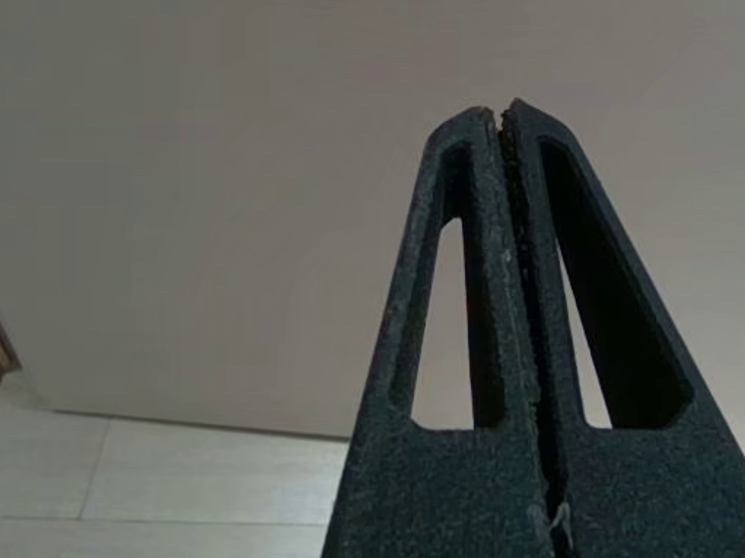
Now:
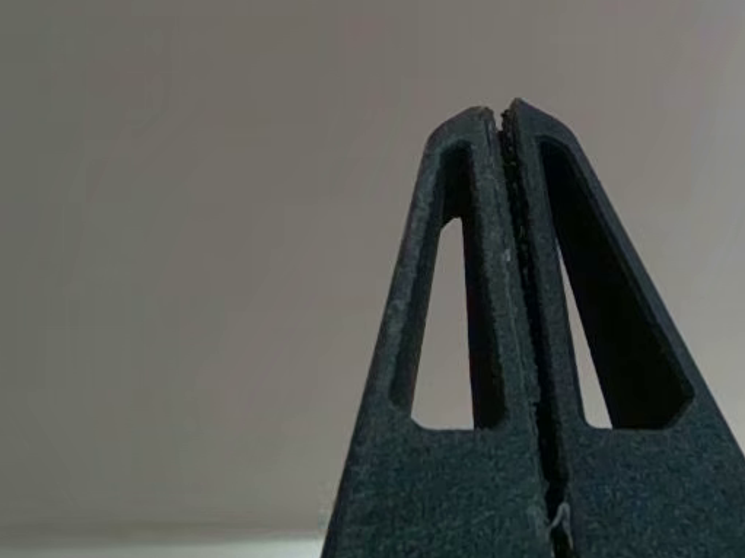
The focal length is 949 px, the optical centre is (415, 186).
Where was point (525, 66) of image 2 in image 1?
out of view
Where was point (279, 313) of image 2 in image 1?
[367, 217]
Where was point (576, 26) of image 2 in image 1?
out of view
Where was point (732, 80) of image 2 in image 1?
out of view
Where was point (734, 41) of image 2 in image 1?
out of view
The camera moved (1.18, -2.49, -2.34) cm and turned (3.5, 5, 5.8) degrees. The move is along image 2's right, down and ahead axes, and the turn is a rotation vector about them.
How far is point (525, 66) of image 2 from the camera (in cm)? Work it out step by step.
In image 1: out of view, so can't triangulate
Depth ~ 60.5 cm
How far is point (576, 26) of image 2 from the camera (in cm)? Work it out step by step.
In image 1: out of view, so can't triangulate
Depth ~ 58.8 cm
